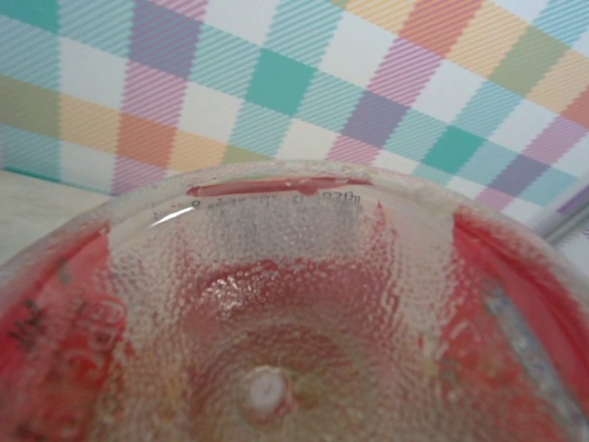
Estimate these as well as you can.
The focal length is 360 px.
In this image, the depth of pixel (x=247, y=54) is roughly 52.6 cm.
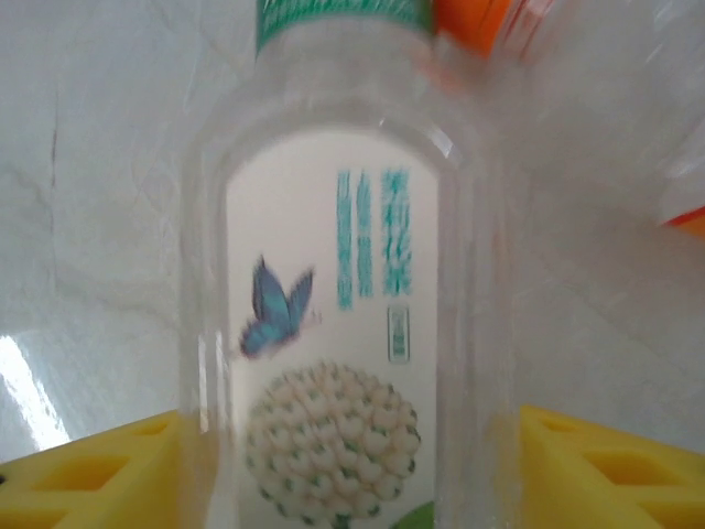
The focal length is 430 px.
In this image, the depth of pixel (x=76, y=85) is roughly 13.3 cm.
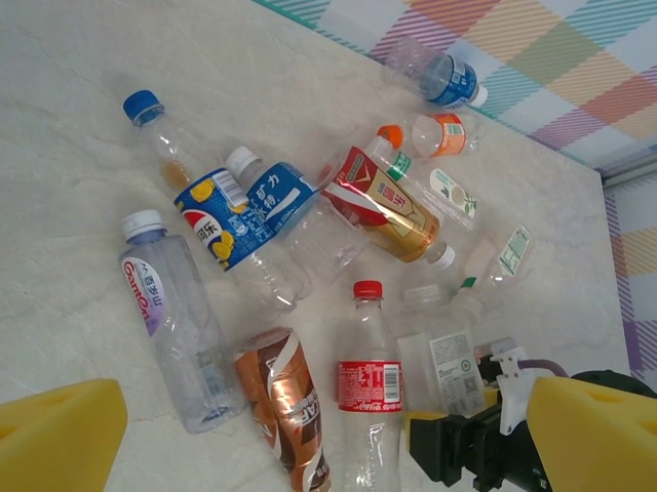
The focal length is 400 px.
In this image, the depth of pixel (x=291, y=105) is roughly 47.6 cm.
